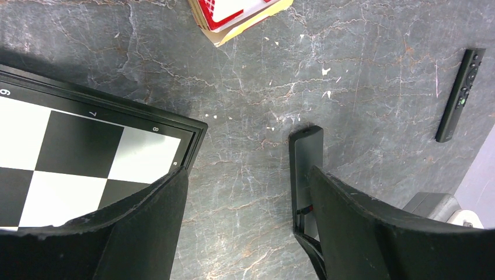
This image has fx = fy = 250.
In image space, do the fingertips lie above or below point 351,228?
Above
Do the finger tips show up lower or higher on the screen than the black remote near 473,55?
Lower
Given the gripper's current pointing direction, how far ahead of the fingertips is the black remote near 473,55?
9.7 in
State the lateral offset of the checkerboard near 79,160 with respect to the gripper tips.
Left 3.8 in
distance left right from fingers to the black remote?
Right 12.9 in
